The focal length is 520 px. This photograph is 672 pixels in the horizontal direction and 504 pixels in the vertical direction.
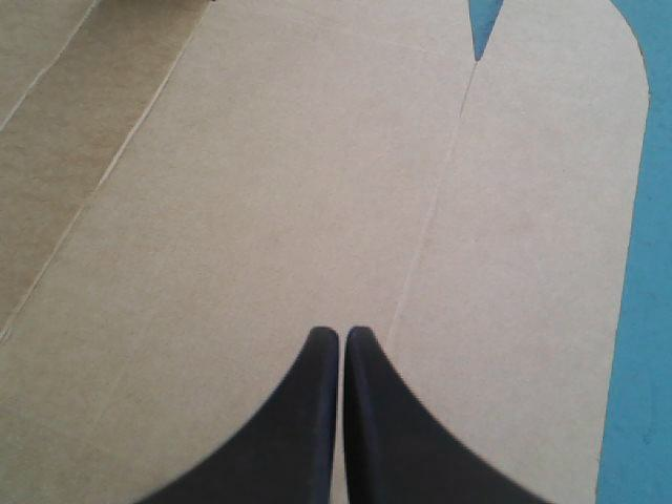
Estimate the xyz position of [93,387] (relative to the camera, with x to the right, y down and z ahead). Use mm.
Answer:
(-117, 78, 255)

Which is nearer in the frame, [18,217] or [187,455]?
[187,455]

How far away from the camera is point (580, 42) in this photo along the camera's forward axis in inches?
12.83

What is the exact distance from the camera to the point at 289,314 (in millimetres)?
263

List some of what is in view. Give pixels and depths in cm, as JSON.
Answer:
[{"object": "lid", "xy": [261, 189], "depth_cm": 29.8}]

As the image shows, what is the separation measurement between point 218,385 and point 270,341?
0.031 meters

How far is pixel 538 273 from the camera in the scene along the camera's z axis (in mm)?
264

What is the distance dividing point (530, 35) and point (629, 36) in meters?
0.059

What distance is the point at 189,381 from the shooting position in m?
0.252

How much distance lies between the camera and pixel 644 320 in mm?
250

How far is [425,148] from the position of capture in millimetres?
302

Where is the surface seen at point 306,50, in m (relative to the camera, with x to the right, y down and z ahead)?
(-0.019, -0.116, 0.342)

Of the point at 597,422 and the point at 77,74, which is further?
the point at 77,74

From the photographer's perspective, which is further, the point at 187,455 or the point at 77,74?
the point at 77,74

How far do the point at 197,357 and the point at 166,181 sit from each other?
0.354 ft

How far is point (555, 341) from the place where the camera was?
248 mm

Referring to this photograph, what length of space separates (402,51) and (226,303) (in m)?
0.194

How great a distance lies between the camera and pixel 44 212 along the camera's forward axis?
302 millimetres
